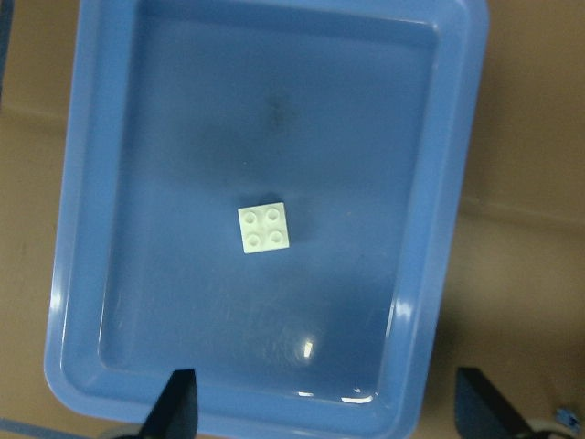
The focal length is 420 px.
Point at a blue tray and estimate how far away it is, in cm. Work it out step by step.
Position in the image: (324, 107)
Endpoints: (63, 188), (453, 228)
Apparent size = sqrt((453 - 63)^2 + (228 - 188)^2) = 392 px
True size ≈ 27.4 cm
Depth = focal length * true size / apparent size = 420 * 27.4 / 392 = 29.4 cm
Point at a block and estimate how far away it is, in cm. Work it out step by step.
Position in the image: (262, 223)
Endpoints: (241, 231), (286, 224)
Apparent size = sqrt((286 - 241)^2 + (231 - 224)^2) = 46 px
True size ≈ 3.3 cm
Depth = focal length * true size / apparent size = 420 * 3.3 / 46 = 30.1 cm
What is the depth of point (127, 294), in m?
0.33
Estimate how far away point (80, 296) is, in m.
0.31
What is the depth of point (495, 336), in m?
0.33
